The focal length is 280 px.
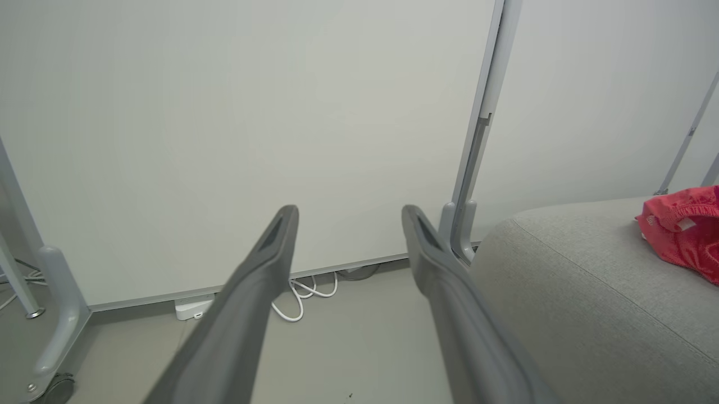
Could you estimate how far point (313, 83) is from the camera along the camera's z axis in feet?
1.817

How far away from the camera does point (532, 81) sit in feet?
2.377

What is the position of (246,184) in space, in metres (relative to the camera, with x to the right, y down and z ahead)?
(-0.246, -0.020, 0.594)

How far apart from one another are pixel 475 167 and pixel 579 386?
0.543m

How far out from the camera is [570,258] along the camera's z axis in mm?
427

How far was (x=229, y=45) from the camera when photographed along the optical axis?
48.1 centimetres

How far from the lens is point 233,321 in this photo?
2.47 inches

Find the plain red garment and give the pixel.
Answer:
(682, 232)

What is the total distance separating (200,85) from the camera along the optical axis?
49.2 centimetres

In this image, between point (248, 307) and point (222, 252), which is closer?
point (248, 307)

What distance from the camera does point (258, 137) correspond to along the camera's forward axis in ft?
1.844

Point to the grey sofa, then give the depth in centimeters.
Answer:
(573, 280), 40.6 centimeters

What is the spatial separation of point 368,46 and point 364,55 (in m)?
0.017

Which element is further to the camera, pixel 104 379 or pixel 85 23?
pixel 104 379

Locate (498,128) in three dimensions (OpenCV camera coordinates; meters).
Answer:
(0.384, -0.181, 0.754)

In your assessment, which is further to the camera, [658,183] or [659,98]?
[658,183]

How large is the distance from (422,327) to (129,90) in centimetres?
79.8

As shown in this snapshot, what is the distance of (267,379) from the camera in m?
0.546

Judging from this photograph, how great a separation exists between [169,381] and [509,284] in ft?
1.862
